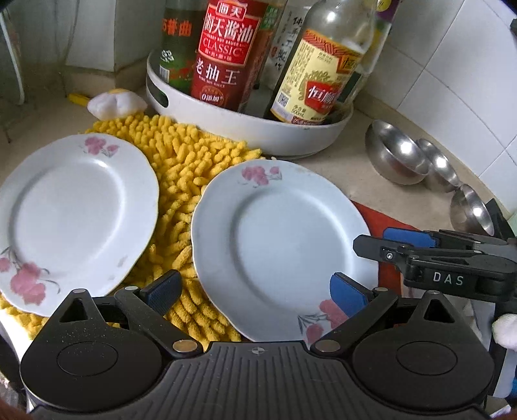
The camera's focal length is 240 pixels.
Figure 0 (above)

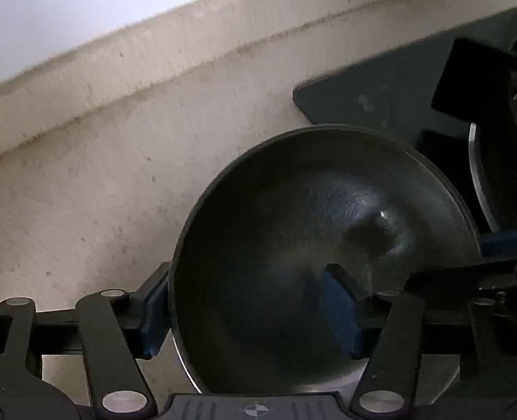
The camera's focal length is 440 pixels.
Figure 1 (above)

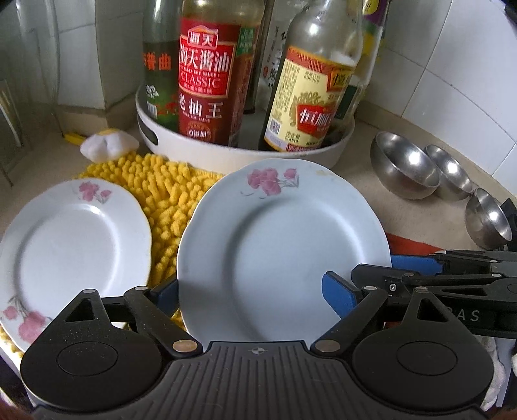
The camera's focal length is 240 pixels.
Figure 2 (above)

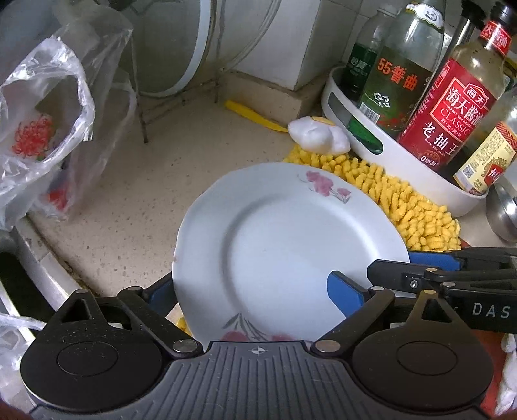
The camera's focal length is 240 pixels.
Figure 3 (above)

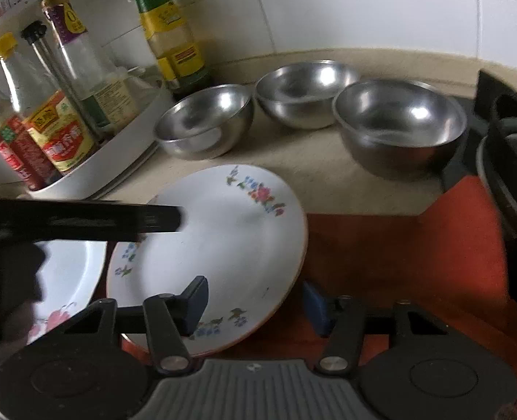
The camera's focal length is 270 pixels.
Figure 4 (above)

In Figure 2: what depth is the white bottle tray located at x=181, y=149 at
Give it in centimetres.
roughly 23.1 centimetres
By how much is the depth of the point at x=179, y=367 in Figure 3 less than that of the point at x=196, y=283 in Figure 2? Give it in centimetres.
9.2 centimetres
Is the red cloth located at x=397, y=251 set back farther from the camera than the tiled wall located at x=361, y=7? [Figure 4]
no
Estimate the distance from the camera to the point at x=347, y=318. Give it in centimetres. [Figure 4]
roughly 7.8 centimetres
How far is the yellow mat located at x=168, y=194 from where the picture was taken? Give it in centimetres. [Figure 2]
roughly 23.2 centimetres
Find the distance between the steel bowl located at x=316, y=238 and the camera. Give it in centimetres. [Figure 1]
roughly 16.0 centimetres
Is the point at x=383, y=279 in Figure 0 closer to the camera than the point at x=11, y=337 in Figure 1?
no
